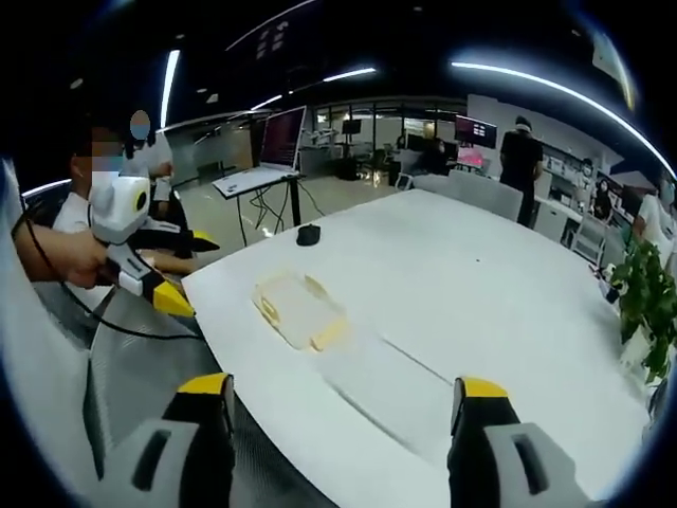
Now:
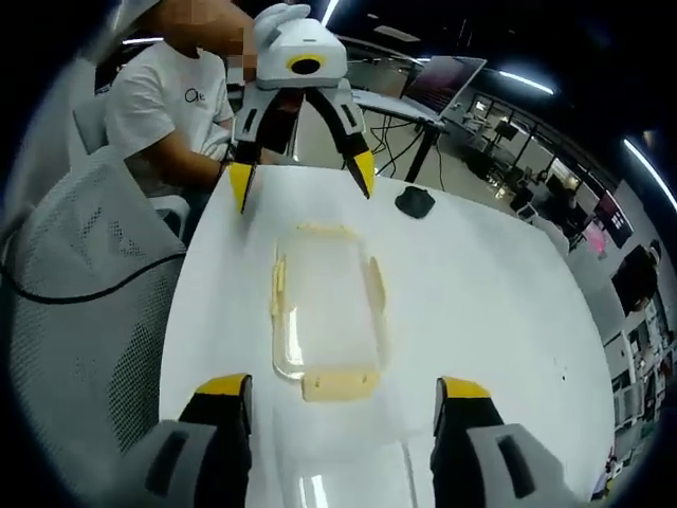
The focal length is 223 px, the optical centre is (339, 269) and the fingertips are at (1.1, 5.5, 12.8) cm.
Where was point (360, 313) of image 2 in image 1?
[316, 303]
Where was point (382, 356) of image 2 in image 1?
[341, 313]
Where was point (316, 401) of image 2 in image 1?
[323, 348]
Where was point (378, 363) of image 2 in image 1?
[341, 317]
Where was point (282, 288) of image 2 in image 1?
[273, 310]
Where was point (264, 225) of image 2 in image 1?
[232, 298]
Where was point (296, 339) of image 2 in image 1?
[294, 329]
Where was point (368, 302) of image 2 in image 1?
[317, 296]
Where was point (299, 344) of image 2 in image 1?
[297, 330]
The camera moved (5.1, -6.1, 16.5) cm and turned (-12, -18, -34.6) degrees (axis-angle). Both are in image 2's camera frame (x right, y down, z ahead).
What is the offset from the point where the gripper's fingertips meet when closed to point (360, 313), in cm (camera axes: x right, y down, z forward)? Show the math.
Same point in image 1: (316, 303)
Lens distortion: small
Corrected for the turn = (316, 303) rotated by (12, 18, 34.6) degrees = (381, 260)
Parallax in y = 260 - 313 = -53 px
Pixels from centre = 260 - 269 = -9 px
Depth = (focal length * move down - pixels from centre * move ahead) / parallax = (223 * (-6.1) - (-9) * 16.5) / (-53) = (-1360.3 - (-148.5)) / (-53) = -1211.8 / (-53) = 22.9 cm
Right of the camera = (x - centre x) * depth / focal length = (360 - 339) * 22.9 / 223 = 2.2 cm
Down from the camera = (y - centre y) * depth / focal length = (313 - 269) * 22.9 / 223 = 4.5 cm
From the fingertips = (right, down, depth) - fingertips = (2.2, 4.5, 22.9) - (1.1, 5.5, 12.8) = (1.1, -1.0, 10.1) cm
Is that point where the fingertips would close? no
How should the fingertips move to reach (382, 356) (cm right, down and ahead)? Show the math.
Same point in image 1: (341, 313)
Lens distortion: too large to triangulate
Depth by eye ≈ 20.0 cm
Right of the camera ≈ 4.1 cm
Down from the camera ≈ 8.3 cm
From the fingertips = (right, down, depth) - fingertips = (4.1, 8.3, 20.0) - (1.1, 5.5, 12.8) = (3.0, 2.8, 7.2) cm
Is that point where the fingertips would close? no
